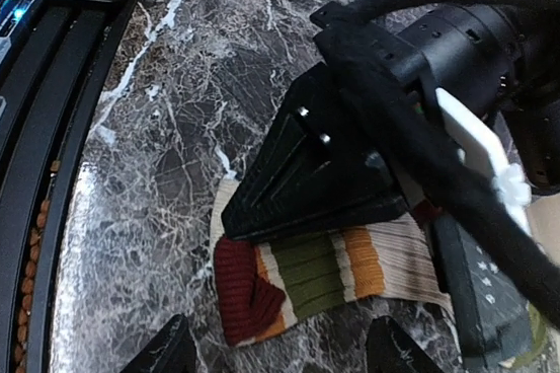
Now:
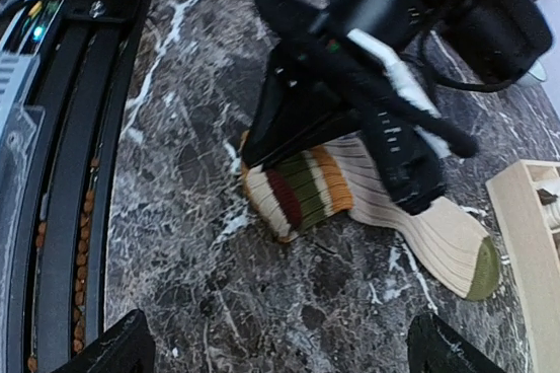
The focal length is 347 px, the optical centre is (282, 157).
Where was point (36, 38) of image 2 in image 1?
[15, 20]
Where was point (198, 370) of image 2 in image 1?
out of view
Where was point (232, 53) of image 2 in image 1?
[235, 43]
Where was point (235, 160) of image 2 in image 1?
[229, 172]
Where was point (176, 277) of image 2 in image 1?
[141, 320]
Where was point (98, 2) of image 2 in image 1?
out of view
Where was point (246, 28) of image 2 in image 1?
[254, 17]
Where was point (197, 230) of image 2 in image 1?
[173, 261]
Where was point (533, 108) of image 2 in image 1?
out of view
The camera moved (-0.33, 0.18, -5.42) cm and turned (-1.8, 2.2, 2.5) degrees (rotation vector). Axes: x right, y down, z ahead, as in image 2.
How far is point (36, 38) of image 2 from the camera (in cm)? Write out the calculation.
Same point in image 1: (15, 20)
Lens distortion: too large to triangulate
Estimated depth: about 23.7 cm
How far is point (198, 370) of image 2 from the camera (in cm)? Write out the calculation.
Same point in image 1: out of view, so can't triangulate
Estimated depth: about 16.8 cm
